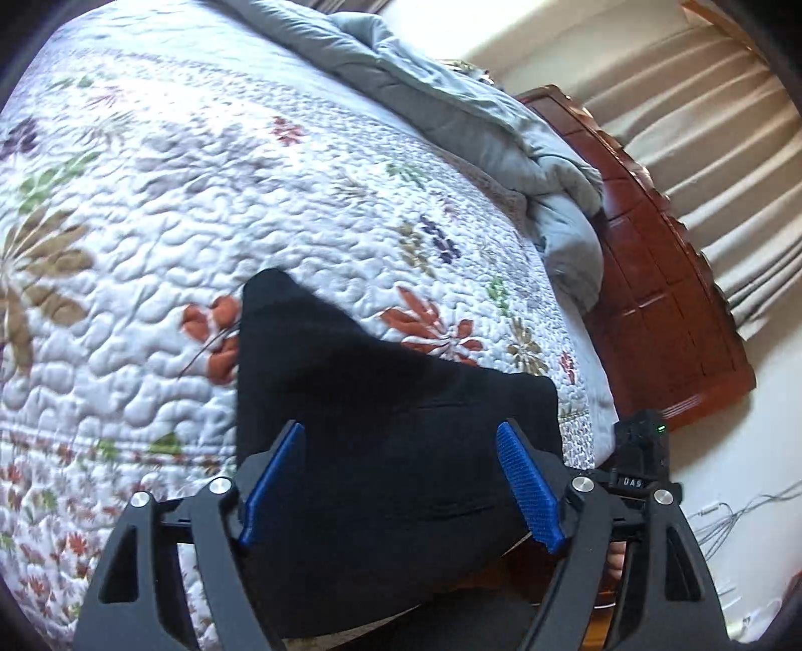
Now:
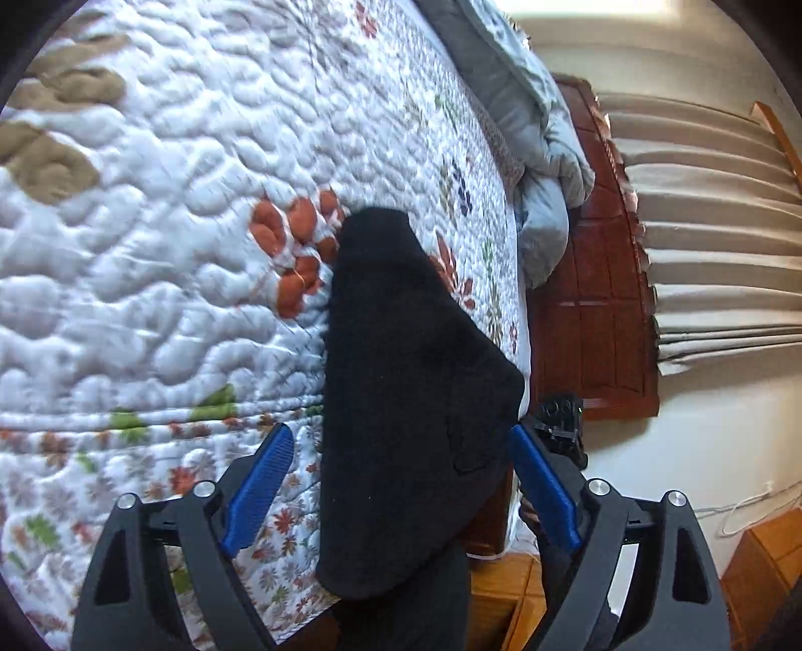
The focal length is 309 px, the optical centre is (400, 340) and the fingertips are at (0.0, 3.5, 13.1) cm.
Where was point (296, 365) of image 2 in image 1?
[233, 420]
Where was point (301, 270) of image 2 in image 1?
[228, 348]
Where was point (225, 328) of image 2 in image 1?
[169, 393]
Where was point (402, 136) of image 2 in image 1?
[334, 216]
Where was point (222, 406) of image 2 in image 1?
[171, 446]
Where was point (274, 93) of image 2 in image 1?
[193, 229]
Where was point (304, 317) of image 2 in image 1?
[235, 382]
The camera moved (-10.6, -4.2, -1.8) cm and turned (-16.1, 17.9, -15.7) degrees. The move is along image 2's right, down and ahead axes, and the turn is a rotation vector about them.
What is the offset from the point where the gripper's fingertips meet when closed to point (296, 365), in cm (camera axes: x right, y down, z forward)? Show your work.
Same point in image 1: (233, 420)
Lens distortion: too large to triangulate
Estimated depth ≈ 15.1 cm
Right of the camera ≈ -5.3 cm
Down from the camera ≈ 1.3 cm
From the fingertips = (right, down, depth) − fingertips = (-5.3, 1.3, 15.1) − (0.0, 3.5, 13.1) = (-5.3, -2.2, 2.0) cm
If I closed now, would that point be between the fingertips? no
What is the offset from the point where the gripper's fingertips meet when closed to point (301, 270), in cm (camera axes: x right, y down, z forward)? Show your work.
Same point in image 1: (228, 348)
Lens distortion: too large to triangulate
Estimated depth ≈ 14.9 cm
Right of the camera ≈ -5.1 cm
Down from the camera ≈ -3.6 cm
From the fingertips = (right, down, depth) − fingertips = (-5.1, -3.6, 14.9) − (0.0, 3.5, 13.1) = (-5.1, -7.1, 1.8) cm
If I closed now, would that point be between the fingertips? no
